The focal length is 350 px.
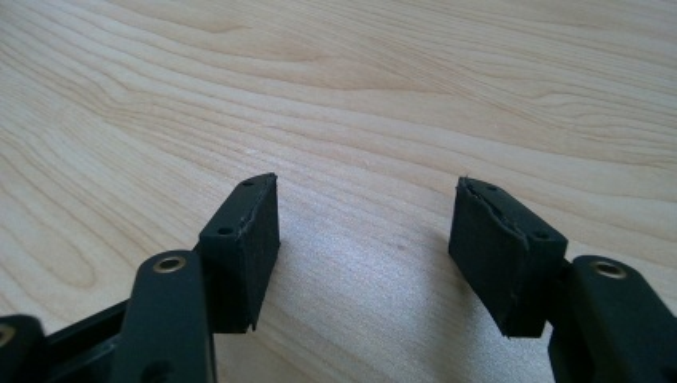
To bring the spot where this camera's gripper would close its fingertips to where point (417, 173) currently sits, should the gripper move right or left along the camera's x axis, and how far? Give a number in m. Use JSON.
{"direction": "right", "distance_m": 0.020}

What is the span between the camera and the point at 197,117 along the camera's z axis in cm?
14.0

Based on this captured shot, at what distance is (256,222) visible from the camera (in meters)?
0.07

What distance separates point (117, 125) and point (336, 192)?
3.62 inches

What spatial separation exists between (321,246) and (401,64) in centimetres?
10.0

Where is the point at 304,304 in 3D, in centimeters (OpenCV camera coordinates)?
(-0.9, 3.2, 9.7)

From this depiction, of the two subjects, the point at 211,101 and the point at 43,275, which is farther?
the point at 211,101

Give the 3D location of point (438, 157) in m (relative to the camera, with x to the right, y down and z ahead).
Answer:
(0.037, -0.013, 0.129)

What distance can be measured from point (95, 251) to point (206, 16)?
0.14 meters

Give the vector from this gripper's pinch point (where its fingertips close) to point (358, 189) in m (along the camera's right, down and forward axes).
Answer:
(-0.002, -0.007, 0.008)

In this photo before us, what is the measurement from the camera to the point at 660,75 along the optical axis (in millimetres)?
161

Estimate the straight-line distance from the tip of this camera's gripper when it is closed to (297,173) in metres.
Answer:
0.03

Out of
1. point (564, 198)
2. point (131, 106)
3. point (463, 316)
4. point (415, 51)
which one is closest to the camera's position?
point (463, 316)

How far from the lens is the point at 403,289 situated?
10.0cm

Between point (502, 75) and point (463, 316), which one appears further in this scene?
point (502, 75)

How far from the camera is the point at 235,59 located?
16.2 centimetres

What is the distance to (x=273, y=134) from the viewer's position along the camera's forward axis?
0.14m

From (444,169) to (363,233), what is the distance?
0.04 m

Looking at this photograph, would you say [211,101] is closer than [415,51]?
Yes

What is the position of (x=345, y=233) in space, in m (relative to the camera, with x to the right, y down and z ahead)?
(0.002, 0.013, 0.110)

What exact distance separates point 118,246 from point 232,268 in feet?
0.20

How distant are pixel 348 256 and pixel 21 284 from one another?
9.4 cm

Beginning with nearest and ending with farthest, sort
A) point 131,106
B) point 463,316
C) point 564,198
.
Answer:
point 463,316
point 564,198
point 131,106

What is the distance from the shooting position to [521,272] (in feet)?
0.22

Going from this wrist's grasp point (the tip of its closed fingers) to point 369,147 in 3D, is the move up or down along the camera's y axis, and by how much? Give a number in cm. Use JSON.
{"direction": "up", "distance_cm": 2.3}

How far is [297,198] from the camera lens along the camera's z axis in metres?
0.12

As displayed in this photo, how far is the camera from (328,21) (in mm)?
184
